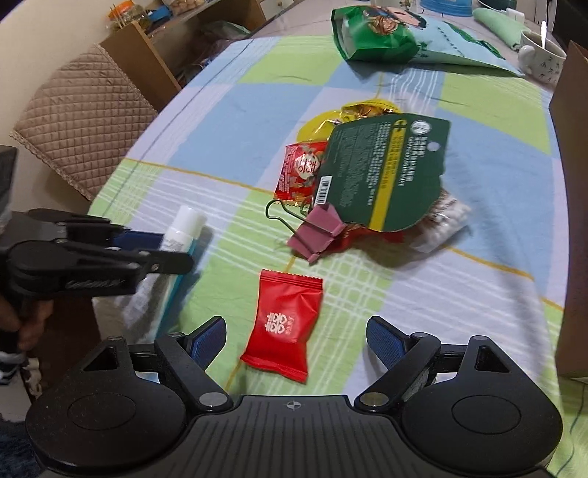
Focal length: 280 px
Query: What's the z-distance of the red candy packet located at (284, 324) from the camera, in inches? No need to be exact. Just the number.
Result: 7
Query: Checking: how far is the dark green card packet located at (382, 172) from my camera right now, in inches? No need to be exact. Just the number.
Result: 7
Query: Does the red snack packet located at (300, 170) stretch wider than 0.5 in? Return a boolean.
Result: True
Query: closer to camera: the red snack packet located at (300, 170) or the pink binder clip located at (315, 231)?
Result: pink binder clip
